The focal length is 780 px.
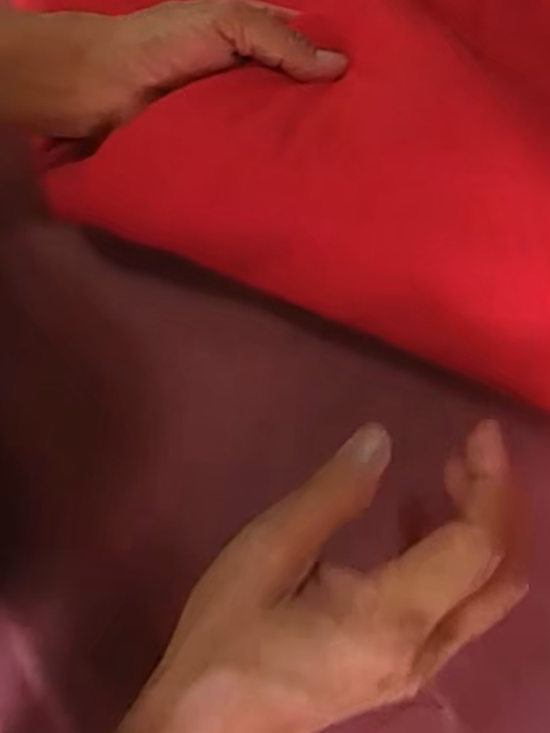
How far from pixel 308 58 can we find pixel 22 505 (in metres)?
0.248

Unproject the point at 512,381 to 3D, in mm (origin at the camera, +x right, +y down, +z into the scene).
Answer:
(94, 3, 314)

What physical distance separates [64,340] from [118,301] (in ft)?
0.111

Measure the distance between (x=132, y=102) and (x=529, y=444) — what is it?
233 millimetres

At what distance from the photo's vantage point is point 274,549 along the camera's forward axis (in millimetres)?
271

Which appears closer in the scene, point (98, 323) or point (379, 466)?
point (379, 466)

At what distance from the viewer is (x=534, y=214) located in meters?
0.281

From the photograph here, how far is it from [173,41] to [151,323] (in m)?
0.147

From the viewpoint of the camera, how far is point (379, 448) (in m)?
0.294

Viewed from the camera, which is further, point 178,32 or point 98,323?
point 98,323

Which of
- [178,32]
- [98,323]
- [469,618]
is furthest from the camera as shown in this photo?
[98,323]

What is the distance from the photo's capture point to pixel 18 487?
0.399m

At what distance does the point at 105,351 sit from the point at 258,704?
196 millimetres

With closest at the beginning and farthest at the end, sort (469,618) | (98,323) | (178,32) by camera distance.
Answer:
(469,618)
(178,32)
(98,323)

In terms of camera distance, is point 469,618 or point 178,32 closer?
point 469,618

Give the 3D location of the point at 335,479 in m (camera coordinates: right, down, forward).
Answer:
(0.021, 0.036, 0.283)

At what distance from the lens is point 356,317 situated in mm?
331

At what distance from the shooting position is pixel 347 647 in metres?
0.261

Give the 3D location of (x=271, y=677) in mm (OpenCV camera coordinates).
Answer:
(0, 90, 265)

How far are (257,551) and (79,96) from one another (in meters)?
0.208

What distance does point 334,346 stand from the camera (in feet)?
1.249

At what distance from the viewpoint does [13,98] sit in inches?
13.41

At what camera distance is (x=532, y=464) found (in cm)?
35.6
